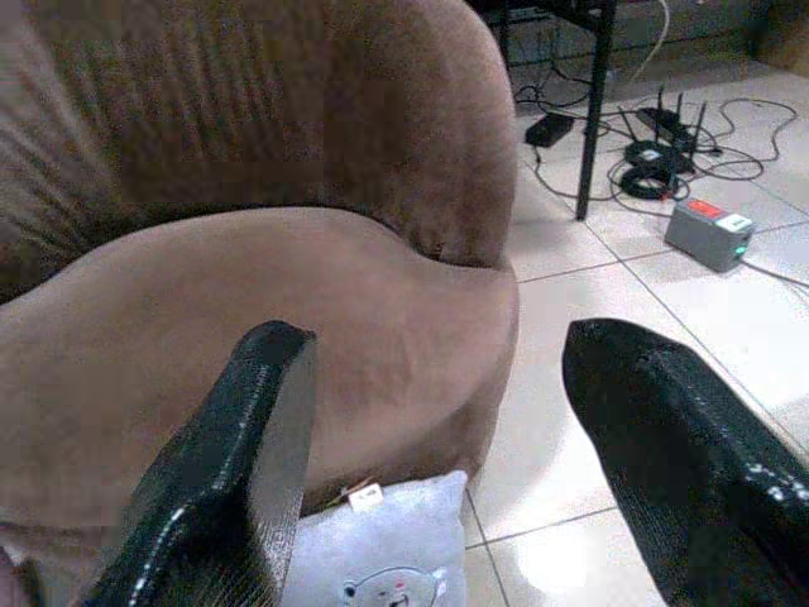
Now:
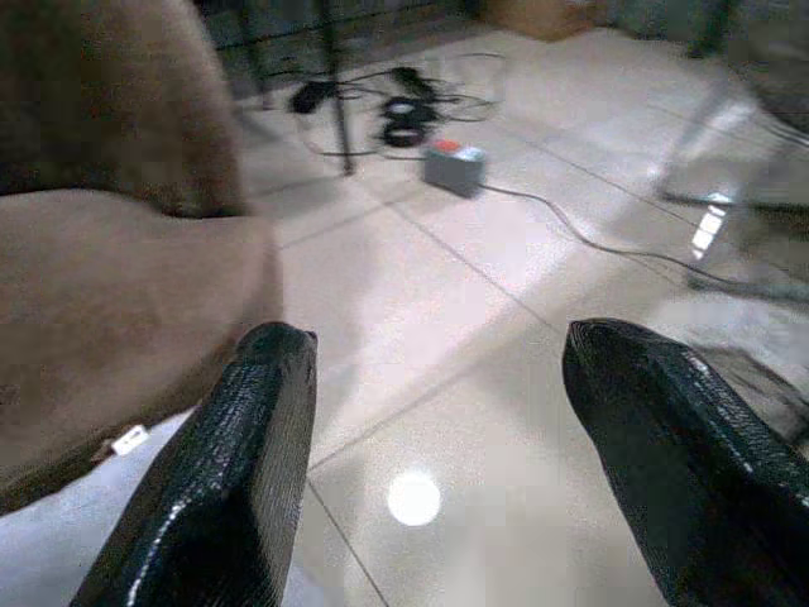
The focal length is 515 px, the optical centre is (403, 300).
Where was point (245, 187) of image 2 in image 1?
[505, 243]
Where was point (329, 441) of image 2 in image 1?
[519, 517]
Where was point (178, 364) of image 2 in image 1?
[418, 424]
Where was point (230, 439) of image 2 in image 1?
on the gripper
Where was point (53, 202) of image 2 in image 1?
[325, 222]
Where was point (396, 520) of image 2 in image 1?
out of view
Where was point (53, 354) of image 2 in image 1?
[316, 387]
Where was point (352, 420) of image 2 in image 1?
[547, 500]
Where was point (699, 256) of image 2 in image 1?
out of view
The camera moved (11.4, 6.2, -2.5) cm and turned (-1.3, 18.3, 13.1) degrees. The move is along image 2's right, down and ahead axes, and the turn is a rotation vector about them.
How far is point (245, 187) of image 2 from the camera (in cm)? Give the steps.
Same point in image 1: (505, 243)
Lens distortion: small
Corrected for the turn = (505, 243) rotated by (1.3, -18.3, -13.1) degrees = (323, 229)
Disparity in x = 323 − 245 = 78 px
Pixels from centre = 323 − 403 = -80 px
Depth = (focal length × move right − pixels from centre × move ahead) / disparity = (515 × 11.4 − (-80) × (-2.5)) / 78 = (5871 − 200) / 78 = 5671 / 78 = 72.7 cm
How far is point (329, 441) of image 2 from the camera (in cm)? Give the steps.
Same point in image 1: (519, 517)
Lens distortion: small
Corrected for the turn = (519, 517) rotated by (1.3, -18.3, -13.1) degrees = (396, 484)
Disparity in x = 396 − 329 = 67 px
Pixels from centre = 396 − 403 = -7 px
Depth = (focal length × move right − pixels from centre × move ahead) / disparity = (515 × 11.4 − (-7) × (-2.5)) / 67 = (5871 − 17.5) / 67 = 5853.5 / 67 = 87.4 cm
